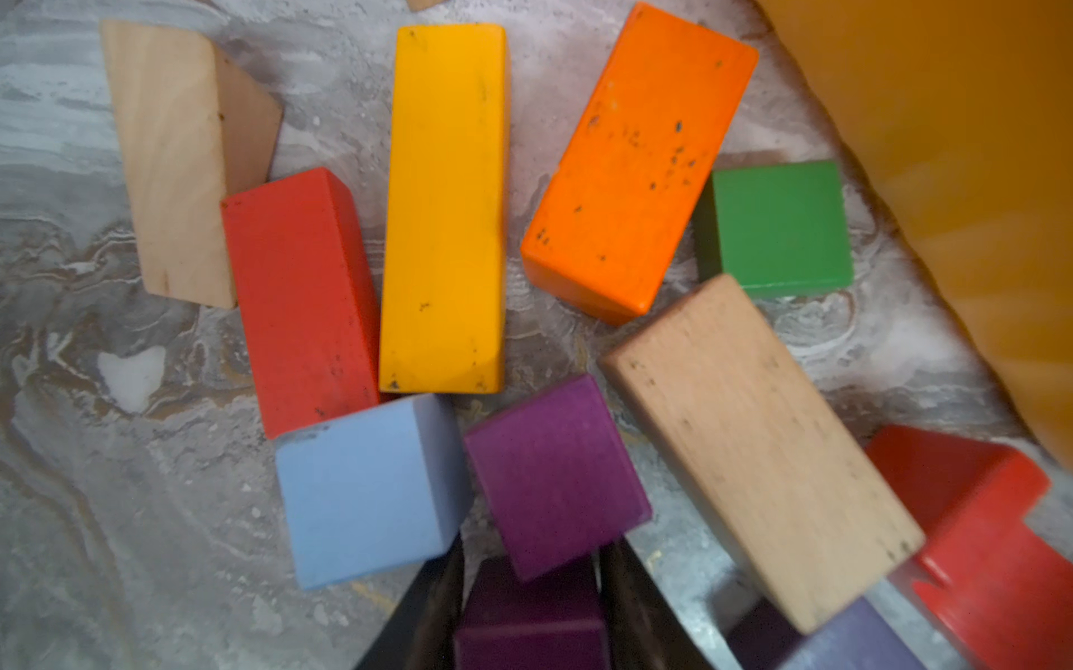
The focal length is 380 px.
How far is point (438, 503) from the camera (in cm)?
7.7
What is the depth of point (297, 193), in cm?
9.7
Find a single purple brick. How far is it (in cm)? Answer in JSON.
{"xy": [530, 636], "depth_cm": 6.9}
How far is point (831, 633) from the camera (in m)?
0.08
